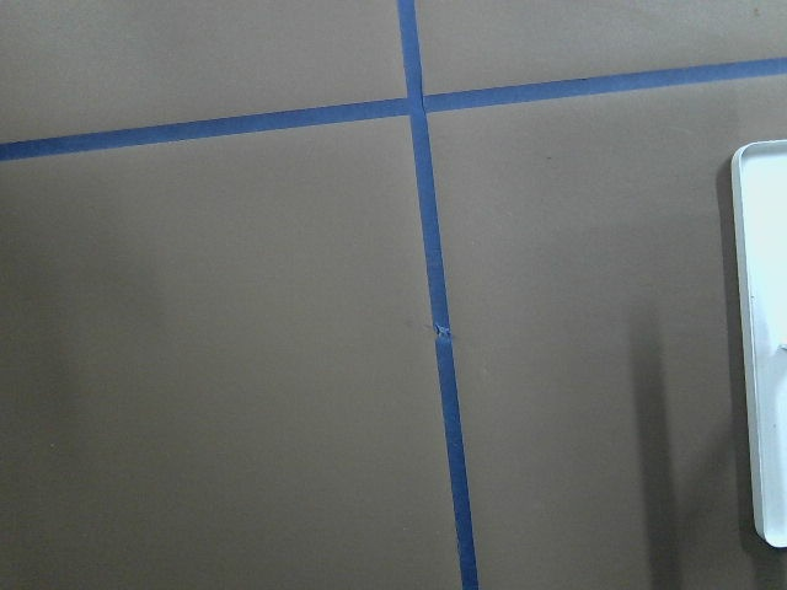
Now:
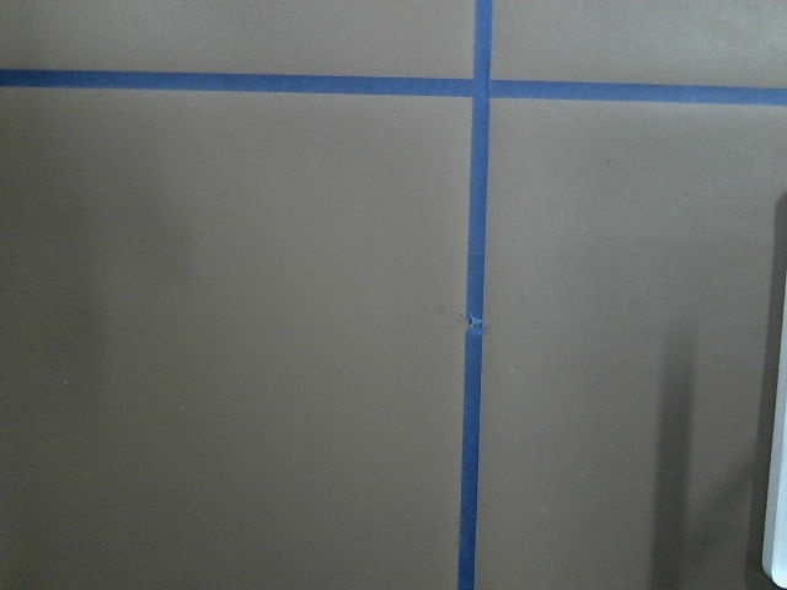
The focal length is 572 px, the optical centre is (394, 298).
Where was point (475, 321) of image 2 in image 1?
[442, 330]
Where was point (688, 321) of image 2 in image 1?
[648, 301]
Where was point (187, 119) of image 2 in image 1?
[137, 173]
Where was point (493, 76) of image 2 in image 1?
[426, 92]
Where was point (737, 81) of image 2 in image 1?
[661, 65]
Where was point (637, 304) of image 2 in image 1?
[597, 291]
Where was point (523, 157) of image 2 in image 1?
[466, 166]
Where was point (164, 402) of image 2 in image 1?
[151, 451]
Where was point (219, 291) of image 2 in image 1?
[190, 335]
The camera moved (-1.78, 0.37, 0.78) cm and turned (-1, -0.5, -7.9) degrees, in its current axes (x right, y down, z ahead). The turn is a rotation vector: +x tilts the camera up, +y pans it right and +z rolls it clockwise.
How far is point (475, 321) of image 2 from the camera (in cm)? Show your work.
Match in image 1: (442, 330)
Lens distortion: small
Corrected for the turn = (442, 330) rotated by (1, 0.5, 7.9) degrees = (443, 327)
Shift in x = 443 - 475 = -32 px
Pixels from centre = 443 - 394 = 49 px
Depth = (focal length * move right - pixels from centre * move ahead) / shift = (572 * (-1.78) - 49 * 0.78) / (-32) = (-1018.16 - 38.22) / (-32) = -1056.38 / (-32) = 33.0 cm
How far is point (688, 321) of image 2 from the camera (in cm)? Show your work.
Match in image 1: (648, 301)
Lens distortion: small
Corrected for the turn = (648, 301) rotated by (1, 0.5, 7.9) degrees = (652, 326)
Shift in x = 652 - 688 = -36 px
Pixels from centre = 652 - 394 = 258 px
Depth = (focal length * move right - pixels from centre * move ahead) / shift = (572 * (-1.78) - 258 * 0.78) / (-36) = (-1018.16 - 201.24) / (-36) = -1219.4 / (-36) = 33.9 cm
